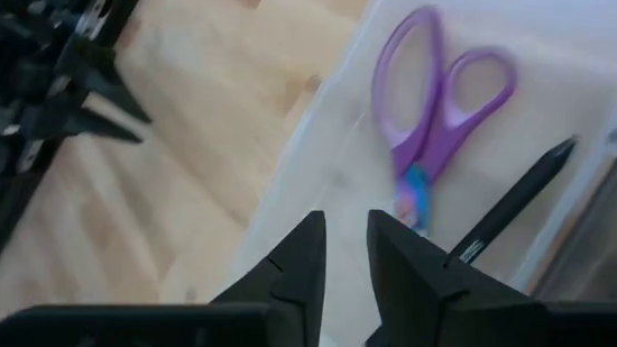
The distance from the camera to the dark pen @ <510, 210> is 16.8cm.
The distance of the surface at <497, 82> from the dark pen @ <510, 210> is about 6.9cm.
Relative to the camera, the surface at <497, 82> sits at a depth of 19.0cm.
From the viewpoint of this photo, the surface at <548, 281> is 16.1cm away.
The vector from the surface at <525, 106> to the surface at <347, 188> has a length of 10.7cm.
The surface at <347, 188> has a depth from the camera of 22.9cm.
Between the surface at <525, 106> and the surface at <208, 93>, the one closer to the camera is the surface at <525, 106>.
